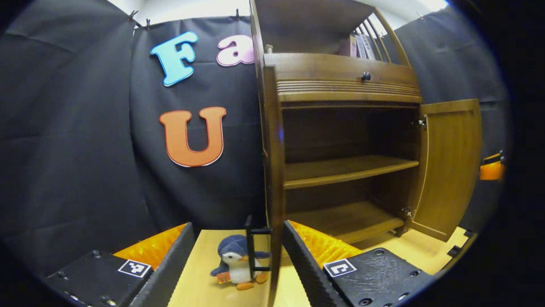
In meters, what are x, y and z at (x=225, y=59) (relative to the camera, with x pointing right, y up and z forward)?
(-0.205, 0.506, 0.736)

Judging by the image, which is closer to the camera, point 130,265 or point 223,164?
point 130,265

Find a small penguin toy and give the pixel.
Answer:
(235, 267)

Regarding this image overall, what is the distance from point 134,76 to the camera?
60.4cm

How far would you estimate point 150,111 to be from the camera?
2.158 ft

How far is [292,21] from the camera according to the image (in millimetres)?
606

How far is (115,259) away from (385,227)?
0.748 metres

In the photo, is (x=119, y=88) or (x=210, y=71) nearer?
(x=119, y=88)

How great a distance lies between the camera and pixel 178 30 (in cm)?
65.1

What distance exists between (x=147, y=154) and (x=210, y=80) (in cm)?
47.9

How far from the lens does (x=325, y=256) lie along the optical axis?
0.305 ft

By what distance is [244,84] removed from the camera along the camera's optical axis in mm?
763

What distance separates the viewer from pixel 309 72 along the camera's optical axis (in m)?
0.392

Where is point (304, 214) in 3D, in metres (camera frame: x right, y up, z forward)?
(0.153, -0.307, 0.769)

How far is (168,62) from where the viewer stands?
662 millimetres

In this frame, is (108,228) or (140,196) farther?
(140,196)

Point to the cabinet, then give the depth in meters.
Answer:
(347, 86), 0.403 meters

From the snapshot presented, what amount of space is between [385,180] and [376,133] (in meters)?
0.244

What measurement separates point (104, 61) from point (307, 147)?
96.6cm
